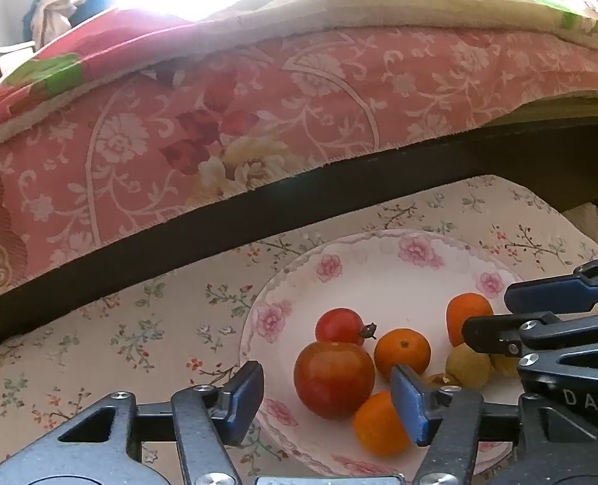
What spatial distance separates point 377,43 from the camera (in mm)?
303

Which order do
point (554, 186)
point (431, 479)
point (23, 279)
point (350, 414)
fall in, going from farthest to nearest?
point (554, 186) → point (23, 279) → point (350, 414) → point (431, 479)

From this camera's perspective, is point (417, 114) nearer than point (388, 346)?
No

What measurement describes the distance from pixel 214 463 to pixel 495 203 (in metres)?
0.347

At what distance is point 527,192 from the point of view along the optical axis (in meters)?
0.341

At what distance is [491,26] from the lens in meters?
0.325

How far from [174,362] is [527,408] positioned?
0.225 meters

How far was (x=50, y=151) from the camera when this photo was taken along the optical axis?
0.253m

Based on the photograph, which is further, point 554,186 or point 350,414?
point 554,186

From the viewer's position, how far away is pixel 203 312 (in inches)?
11.02

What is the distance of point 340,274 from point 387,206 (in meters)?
0.113

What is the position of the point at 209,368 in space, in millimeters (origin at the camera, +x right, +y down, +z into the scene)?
(-61, 82, 237)

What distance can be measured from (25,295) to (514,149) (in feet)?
1.710

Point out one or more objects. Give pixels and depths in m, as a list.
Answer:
- apple (332,380): 0.176 m

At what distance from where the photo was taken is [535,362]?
10.0 cm

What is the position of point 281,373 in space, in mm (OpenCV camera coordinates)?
(-11, 76, 212)

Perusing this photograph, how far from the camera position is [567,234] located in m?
0.286

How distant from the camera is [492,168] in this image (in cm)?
37.8
